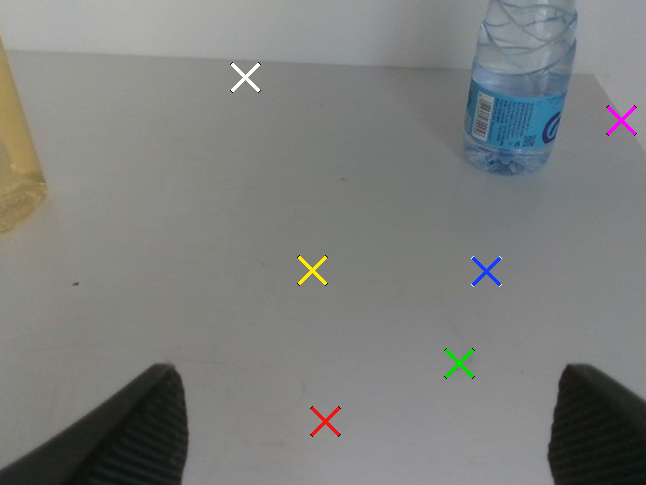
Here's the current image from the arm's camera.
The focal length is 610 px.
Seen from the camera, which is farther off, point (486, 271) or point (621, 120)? point (621, 120)
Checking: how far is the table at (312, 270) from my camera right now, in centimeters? approximately 36.0 cm
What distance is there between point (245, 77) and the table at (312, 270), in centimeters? approximately 29.6 cm
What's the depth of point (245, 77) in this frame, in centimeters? approximately 58.8 cm
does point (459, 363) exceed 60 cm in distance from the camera no
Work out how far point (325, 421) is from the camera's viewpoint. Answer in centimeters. approximately 27.4 cm
